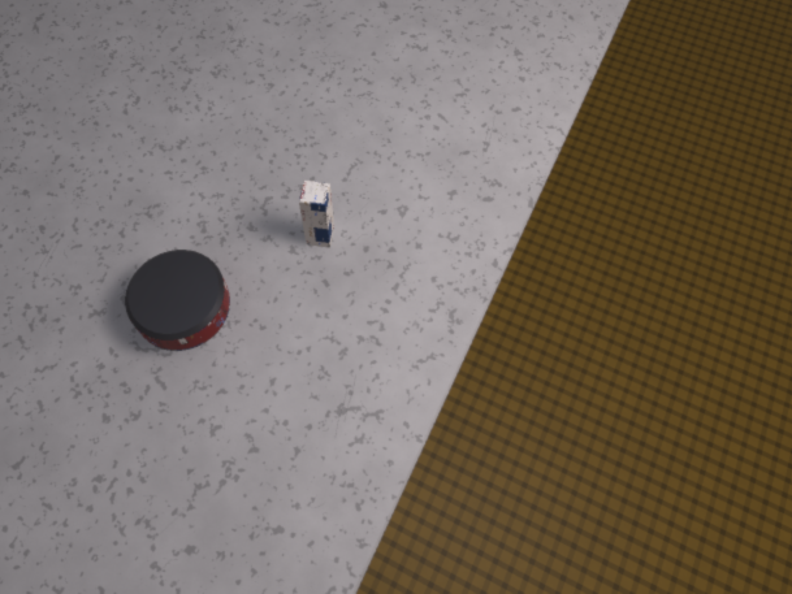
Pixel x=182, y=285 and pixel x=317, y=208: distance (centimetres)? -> Around 13.4 cm
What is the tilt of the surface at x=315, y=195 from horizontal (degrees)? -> Around 1°
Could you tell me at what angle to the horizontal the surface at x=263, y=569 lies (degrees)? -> Around 0°
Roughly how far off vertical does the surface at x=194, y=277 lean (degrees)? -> Around 90°
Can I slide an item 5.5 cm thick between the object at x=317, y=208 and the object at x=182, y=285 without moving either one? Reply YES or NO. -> YES
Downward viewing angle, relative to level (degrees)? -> Around 66°
